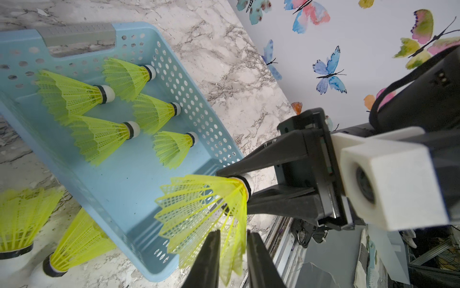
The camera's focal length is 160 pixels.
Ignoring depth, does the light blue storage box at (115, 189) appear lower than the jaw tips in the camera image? No
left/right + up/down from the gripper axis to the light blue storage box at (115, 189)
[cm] Left 17.7 cm and down 7.7 cm
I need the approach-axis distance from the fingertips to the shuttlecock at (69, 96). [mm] 149 mm
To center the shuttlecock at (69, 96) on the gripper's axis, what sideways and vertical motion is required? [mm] Left 208 mm and up 49 mm
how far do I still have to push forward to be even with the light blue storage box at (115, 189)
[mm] 130 mm
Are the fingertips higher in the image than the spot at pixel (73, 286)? Yes
